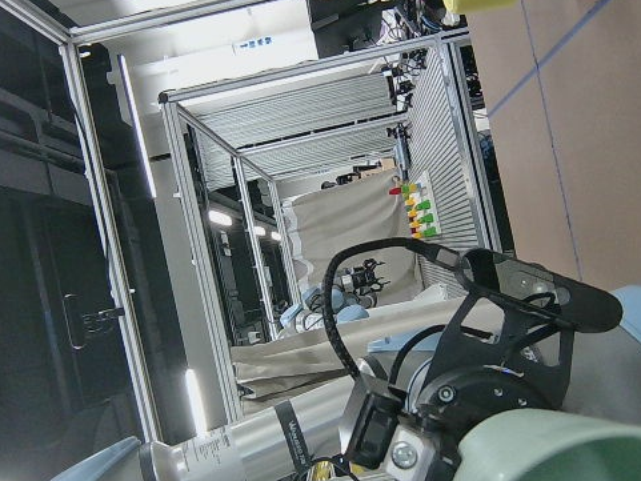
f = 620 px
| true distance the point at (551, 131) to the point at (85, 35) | 1.1 m |
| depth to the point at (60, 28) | 1.4 m |
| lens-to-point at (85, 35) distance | 1.5 m |
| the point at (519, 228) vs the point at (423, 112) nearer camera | The point at (519, 228) |
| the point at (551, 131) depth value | 1.0 m |
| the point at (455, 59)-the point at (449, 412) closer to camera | The point at (449, 412) |
